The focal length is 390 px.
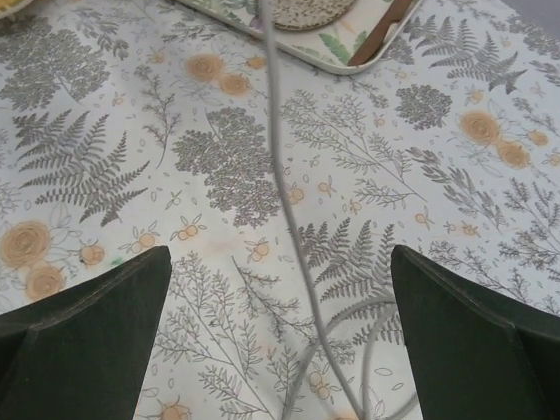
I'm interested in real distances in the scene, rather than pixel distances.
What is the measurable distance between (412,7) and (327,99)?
0.18 m

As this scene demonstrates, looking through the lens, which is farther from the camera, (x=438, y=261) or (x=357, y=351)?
(x=438, y=261)

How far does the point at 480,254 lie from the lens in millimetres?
327

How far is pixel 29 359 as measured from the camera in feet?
0.22

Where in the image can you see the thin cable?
(275, 131)

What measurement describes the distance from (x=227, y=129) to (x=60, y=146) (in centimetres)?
15.5

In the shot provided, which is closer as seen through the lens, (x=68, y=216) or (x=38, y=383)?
(x=38, y=383)

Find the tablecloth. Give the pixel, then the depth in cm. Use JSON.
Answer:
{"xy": [213, 161], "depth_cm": 35.9}

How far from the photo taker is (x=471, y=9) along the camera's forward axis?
0.47m

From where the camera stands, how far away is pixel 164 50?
422mm

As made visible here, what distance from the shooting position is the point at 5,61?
0.41 meters

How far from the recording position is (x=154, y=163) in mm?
357

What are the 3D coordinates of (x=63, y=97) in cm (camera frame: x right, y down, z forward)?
(-21.6, -11.2, 38.8)

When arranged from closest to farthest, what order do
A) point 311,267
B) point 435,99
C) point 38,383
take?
1. point 38,383
2. point 311,267
3. point 435,99

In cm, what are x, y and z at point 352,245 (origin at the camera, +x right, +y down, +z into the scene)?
(6.0, 2.9, 32.7)

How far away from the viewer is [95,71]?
405 mm

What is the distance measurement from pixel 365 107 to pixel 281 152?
0.10 m

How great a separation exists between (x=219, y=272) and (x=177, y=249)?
0.04 meters

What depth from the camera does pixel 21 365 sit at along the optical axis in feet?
0.22
